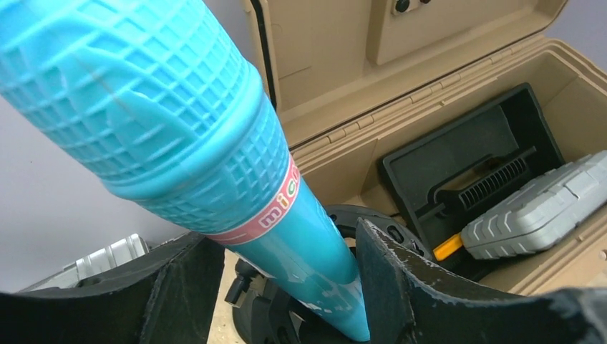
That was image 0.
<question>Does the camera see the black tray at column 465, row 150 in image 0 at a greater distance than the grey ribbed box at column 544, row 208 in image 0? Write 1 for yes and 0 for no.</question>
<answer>1</answer>
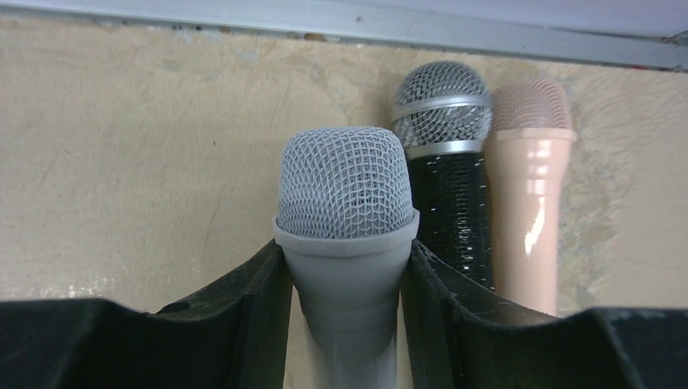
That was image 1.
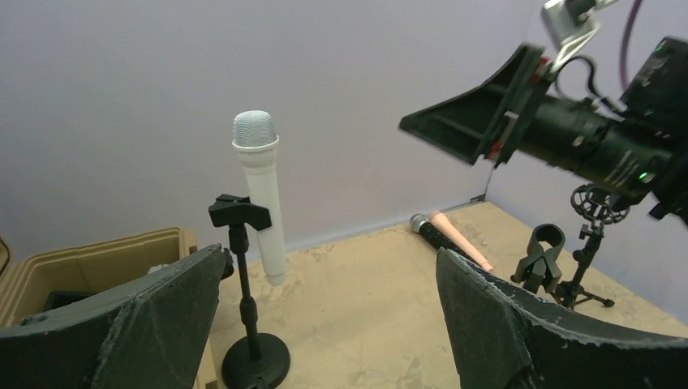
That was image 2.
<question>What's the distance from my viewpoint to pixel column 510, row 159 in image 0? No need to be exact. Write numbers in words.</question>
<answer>Forty-three centimetres.</answer>
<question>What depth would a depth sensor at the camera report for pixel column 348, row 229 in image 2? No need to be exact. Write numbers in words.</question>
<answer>Ninety-three centimetres.</answer>
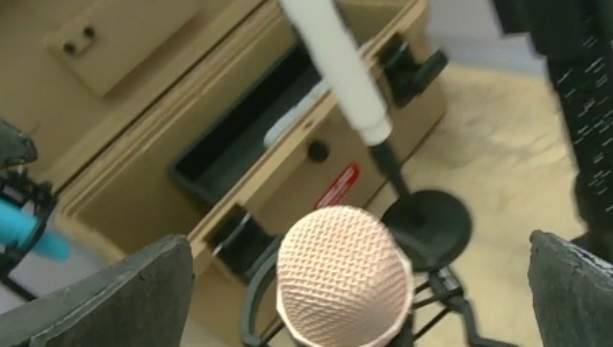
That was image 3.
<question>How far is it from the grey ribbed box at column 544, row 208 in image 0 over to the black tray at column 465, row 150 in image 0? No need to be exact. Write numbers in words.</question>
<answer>Sixteen centimetres.</answer>
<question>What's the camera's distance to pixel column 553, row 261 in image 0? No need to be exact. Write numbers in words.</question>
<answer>Twenty-nine centimetres.</answer>
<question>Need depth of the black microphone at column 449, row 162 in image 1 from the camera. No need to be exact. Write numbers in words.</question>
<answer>Seventeen centimetres.</answer>
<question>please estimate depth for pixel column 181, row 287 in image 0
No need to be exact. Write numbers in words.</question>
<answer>Nine centimetres.</answer>
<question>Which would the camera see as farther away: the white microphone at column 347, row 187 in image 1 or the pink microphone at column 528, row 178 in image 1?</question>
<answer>The pink microphone.</answer>
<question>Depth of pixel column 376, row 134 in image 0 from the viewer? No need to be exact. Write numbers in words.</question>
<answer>Thirty-five centimetres.</answer>
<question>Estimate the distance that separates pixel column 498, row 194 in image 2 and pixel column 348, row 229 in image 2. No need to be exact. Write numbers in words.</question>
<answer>Fifty centimetres.</answer>
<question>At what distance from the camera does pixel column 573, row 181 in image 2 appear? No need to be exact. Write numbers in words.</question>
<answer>Eighty-six centimetres.</answer>
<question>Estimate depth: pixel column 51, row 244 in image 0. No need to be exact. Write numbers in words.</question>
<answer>Thirty-eight centimetres.</answer>
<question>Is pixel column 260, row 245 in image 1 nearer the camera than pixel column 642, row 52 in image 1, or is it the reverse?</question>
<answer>Pixel column 260, row 245 in image 1.</answer>
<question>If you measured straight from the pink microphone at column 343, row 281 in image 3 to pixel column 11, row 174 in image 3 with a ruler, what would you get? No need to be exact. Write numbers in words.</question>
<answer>Forty-two centimetres.</answer>
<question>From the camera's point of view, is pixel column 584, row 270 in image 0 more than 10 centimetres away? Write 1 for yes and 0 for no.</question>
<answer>1</answer>
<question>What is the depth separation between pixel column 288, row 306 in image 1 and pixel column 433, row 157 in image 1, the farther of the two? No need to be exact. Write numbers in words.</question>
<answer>Four centimetres.</answer>
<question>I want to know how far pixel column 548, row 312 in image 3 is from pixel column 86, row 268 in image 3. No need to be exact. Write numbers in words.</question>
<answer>Eighty-one centimetres.</answer>
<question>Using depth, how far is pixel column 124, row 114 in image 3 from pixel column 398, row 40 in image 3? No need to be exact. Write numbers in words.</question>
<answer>Thirty-five centimetres.</answer>
